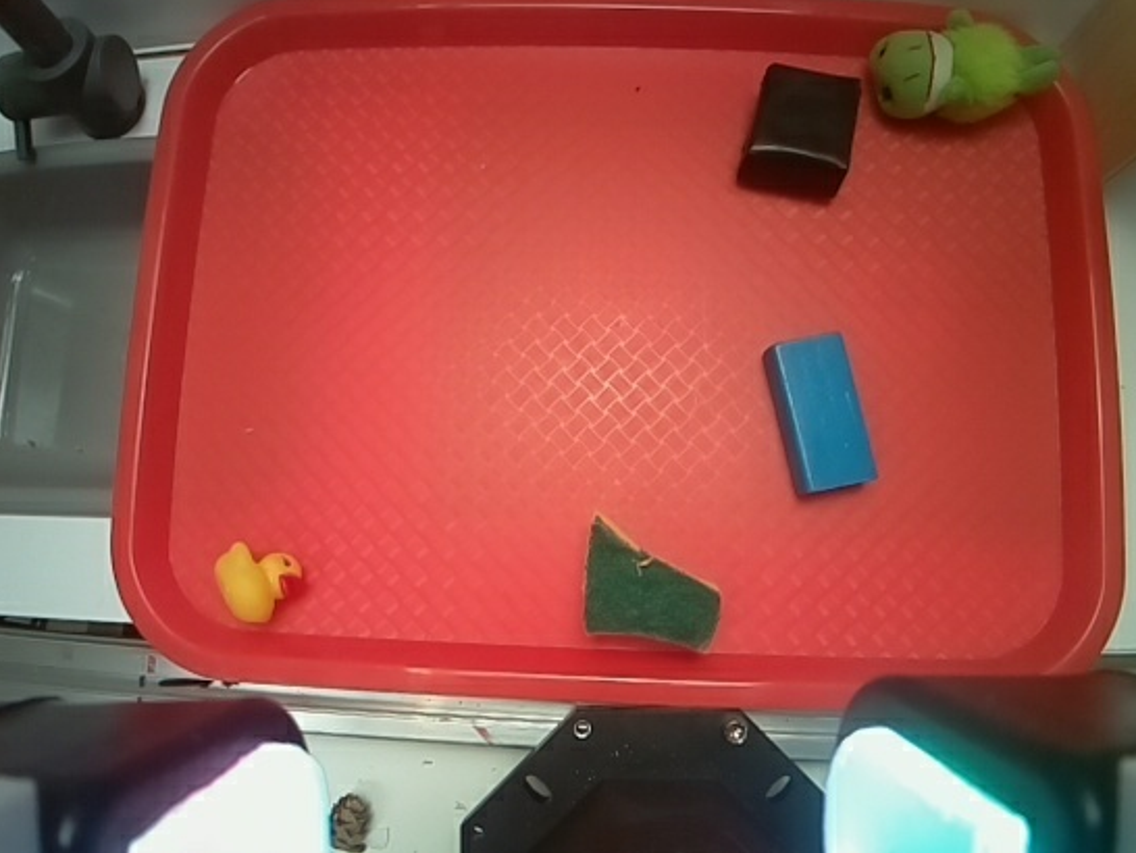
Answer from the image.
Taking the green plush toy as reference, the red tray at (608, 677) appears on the left side in the photo.
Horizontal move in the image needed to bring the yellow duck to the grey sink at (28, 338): left.
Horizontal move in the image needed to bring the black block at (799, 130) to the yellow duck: left.
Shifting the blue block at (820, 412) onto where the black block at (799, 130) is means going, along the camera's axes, 0.003 metres left, 0.126 metres up and 0.010 metres forward.
